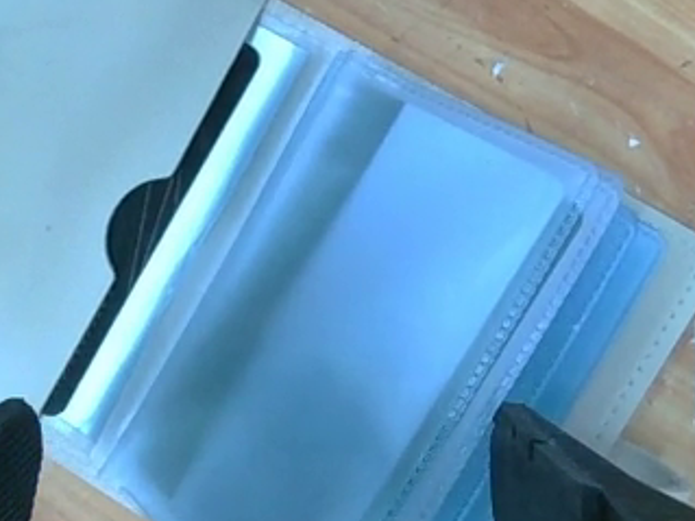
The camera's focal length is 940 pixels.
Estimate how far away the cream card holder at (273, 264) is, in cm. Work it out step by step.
True span: about 10.1 cm
Opposite edges: (109, 489), (357, 46)
Apparent span = sqrt((357 - 109)^2 + (489 - 46)^2) = 508 px
Depth = focal length * true span / apparent span = 940 * 10.1 / 508 = 18.7 cm
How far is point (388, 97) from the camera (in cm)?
17.2
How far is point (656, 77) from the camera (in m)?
0.178
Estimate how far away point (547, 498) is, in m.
0.113
